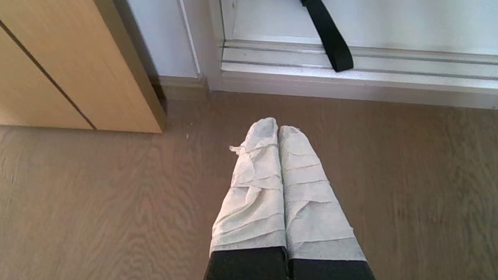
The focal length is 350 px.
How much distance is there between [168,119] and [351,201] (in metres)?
0.46

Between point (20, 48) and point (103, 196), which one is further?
point (103, 196)

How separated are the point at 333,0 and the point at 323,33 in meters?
0.12

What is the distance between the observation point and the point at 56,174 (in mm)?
767

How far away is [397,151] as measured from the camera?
79.0cm

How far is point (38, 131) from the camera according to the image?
0.81m

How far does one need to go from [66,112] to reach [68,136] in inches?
4.44

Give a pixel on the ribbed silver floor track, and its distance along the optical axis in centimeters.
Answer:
(434, 64), 80.5 centimeters

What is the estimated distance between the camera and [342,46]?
80.3 centimetres

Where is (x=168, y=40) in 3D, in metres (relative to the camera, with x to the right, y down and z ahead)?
(-0.160, -0.199, 0.688)

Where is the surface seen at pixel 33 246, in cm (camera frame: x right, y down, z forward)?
(-44.5, 22.2, 69.5)

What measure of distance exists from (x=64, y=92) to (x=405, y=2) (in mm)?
825

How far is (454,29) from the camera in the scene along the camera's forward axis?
0.84 metres

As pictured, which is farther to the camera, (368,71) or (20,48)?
(368,71)

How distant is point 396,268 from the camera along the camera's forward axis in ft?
2.22

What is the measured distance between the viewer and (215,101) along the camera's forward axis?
856mm

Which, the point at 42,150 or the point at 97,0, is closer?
the point at 97,0

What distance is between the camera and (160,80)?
804mm
